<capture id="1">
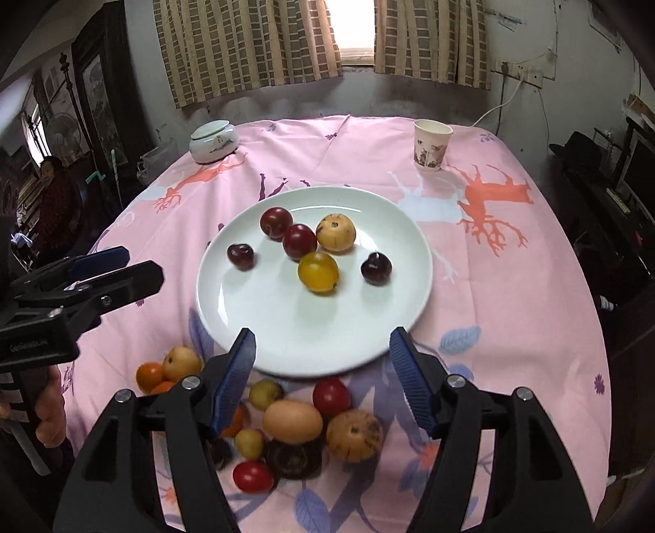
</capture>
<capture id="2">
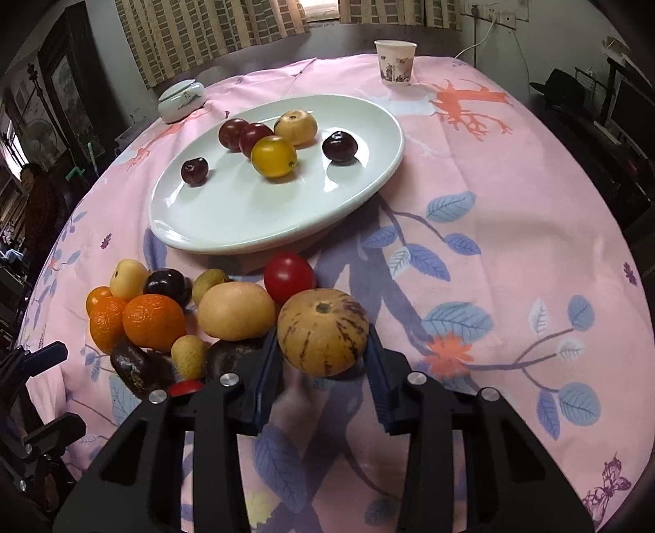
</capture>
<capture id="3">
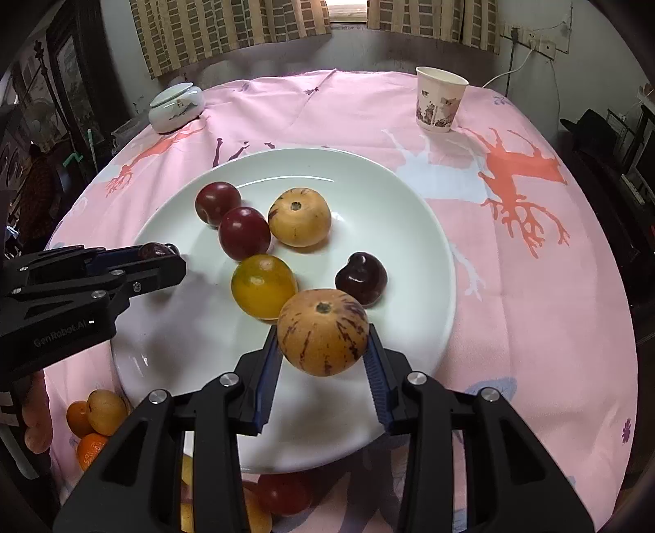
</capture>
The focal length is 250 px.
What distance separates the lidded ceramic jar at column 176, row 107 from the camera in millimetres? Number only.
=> 370
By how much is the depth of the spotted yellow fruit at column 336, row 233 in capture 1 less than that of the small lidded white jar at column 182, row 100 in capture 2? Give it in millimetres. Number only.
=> 164
